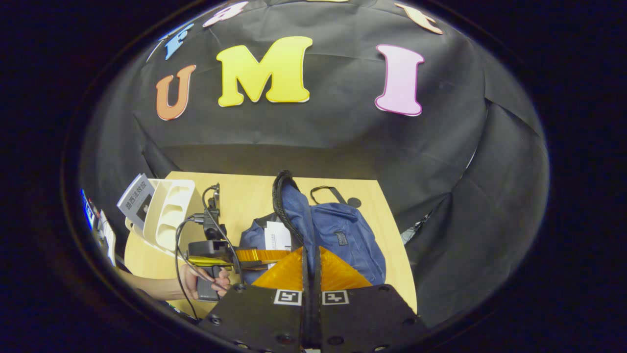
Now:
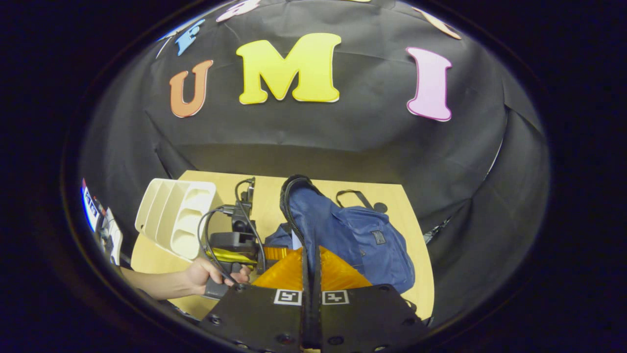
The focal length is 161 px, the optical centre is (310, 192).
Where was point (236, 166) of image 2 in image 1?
[217, 166]
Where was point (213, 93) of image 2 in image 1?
[195, 97]
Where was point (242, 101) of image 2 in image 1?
[220, 103]
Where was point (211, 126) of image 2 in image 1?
[193, 128]
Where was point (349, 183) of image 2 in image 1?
[323, 179]
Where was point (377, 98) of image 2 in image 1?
[346, 97]
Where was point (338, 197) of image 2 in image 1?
[312, 193]
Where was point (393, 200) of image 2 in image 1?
[367, 195]
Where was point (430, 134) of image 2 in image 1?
[402, 129]
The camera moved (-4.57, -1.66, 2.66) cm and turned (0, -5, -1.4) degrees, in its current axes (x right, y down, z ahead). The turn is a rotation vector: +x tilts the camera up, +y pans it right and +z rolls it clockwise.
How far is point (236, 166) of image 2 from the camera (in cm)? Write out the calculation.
Same point in image 1: (217, 166)
Lens distortion: too large to triangulate
Estimated depth ~ 72.3 cm
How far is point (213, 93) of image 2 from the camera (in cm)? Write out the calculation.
Same point in image 1: (195, 97)
Lens distortion: too large to triangulate
Estimated depth ~ 45.4 cm
